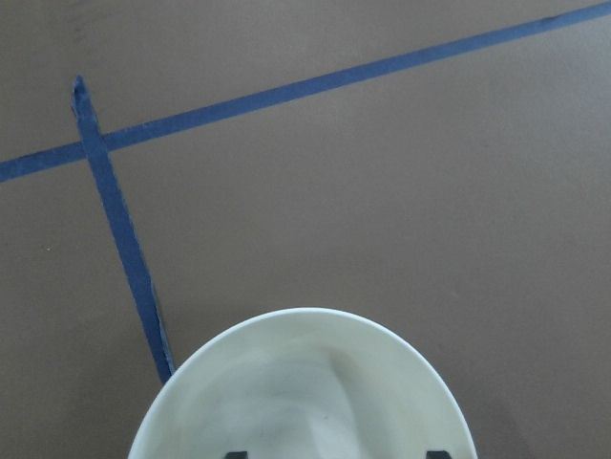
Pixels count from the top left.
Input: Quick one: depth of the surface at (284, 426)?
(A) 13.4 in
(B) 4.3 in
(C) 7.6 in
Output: (C) 7.6 in
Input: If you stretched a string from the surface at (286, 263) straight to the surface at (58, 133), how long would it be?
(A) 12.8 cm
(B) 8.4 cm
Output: (A) 12.8 cm
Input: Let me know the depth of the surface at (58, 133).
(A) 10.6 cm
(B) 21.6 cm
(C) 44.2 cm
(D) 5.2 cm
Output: (B) 21.6 cm
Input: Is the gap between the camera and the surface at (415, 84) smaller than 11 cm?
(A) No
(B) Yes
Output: (A) No
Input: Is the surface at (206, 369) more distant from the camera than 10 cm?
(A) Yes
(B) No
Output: (A) Yes
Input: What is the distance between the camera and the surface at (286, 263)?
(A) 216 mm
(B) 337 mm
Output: (A) 216 mm
